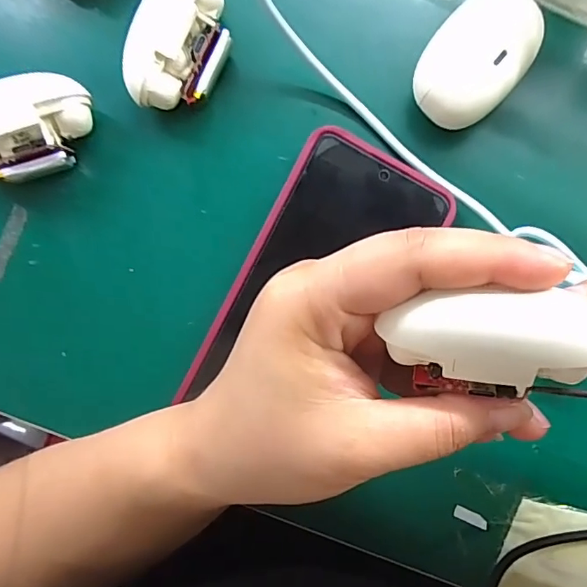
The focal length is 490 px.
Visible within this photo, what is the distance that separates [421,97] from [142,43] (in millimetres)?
129

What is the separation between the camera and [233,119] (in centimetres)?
27.1

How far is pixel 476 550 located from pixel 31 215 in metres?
0.29

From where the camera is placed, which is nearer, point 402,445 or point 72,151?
point 402,445

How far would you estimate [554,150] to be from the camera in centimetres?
25.7

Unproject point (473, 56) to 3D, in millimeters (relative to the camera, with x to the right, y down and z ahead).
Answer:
(85, -107, 236)

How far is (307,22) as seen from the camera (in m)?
0.27

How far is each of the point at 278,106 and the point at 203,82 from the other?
0.122 ft

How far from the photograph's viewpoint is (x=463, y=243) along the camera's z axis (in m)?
0.13

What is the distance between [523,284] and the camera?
128 millimetres

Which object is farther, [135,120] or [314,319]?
[135,120]

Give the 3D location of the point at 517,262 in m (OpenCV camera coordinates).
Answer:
(0.060, -0.008, 0.126)

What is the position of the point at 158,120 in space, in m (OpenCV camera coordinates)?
(-0.064, -0.082, 0.271)

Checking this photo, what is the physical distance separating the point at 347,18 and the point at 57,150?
15.6 cm

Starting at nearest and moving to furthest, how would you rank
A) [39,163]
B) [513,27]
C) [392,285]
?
[392,285], [513,27], [39,163]

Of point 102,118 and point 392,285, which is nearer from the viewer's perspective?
point 392,285

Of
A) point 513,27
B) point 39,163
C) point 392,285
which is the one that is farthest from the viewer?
point 39,163

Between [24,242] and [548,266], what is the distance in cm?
24.7

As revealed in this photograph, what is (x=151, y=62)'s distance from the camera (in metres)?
0.25

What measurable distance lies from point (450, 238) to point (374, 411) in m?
0.06

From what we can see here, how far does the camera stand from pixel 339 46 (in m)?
0.27

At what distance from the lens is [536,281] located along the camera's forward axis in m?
0.13

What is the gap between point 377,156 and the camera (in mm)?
247
